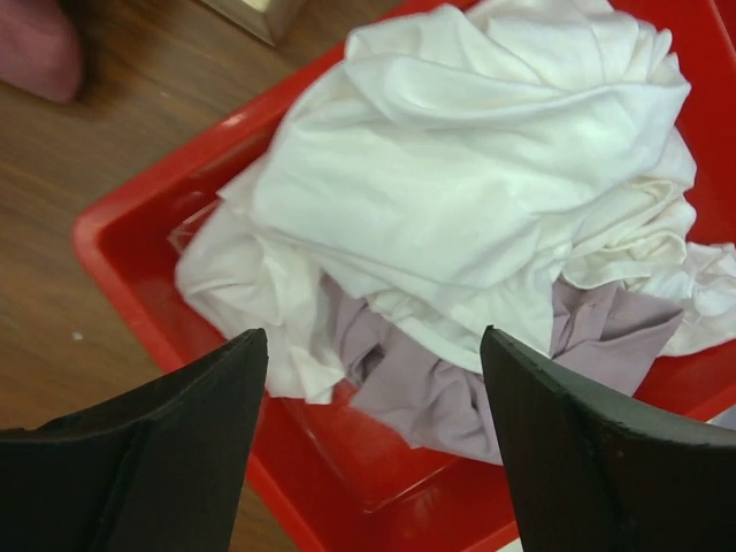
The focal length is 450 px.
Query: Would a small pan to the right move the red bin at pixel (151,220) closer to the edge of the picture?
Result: yes
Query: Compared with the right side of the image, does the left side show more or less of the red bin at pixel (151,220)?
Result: more
